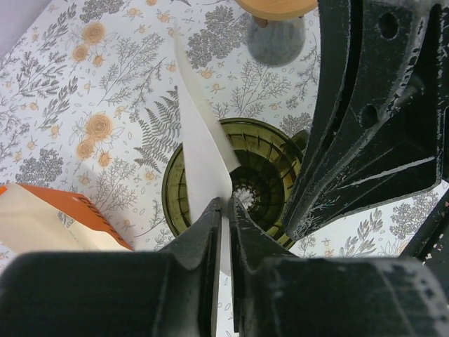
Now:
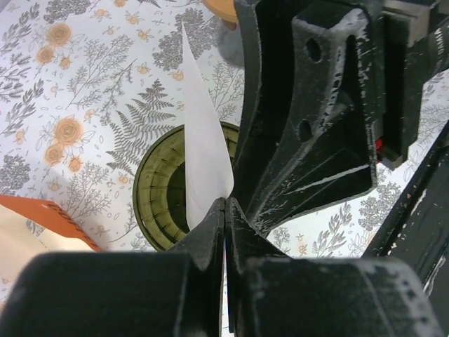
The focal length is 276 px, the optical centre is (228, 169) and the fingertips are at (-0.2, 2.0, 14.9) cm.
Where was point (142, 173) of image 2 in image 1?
[171, 170]
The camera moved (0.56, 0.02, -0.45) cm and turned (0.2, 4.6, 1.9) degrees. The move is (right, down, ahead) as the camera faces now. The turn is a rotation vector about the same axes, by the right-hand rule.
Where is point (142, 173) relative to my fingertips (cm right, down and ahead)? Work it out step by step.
Same point in image 1: (171, 170)
Lens distortion: small
With the camera's turn undone = (171, 170) rotated by (-0.2, -4.6, -1.9) degrees = (148, 173)
Parallax in x = 148 - 142 = 6 px, too small to triangulate
Depth by eye ≈ 20.3 cm
Right of the camera = (x - centre x) * depth / focal length = (142 - 228) * 20.3 / 276 = -6.3 cm
Down from the camera = (y - centre y) * depth / focal length = (173 - 169) * 20.3 / 276 = 0.3 cm
From the fingertips = (right, down, depth) - fingertips = (-6.3, 0.3, 20.3) - (-0.2, 2.0, 14.9) = (-6.1, -1.7, 5.4) cm
Is that point where the fingertips would close? no
